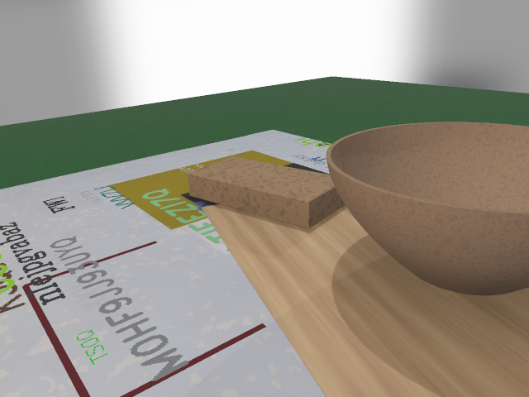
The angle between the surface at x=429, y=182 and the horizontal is 51 degrees.
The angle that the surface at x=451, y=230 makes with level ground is 67 degrees.
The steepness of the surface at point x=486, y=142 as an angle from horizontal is 67 degrees.
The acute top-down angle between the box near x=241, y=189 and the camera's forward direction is 51 degrees.
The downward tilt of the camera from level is 21 degrees.
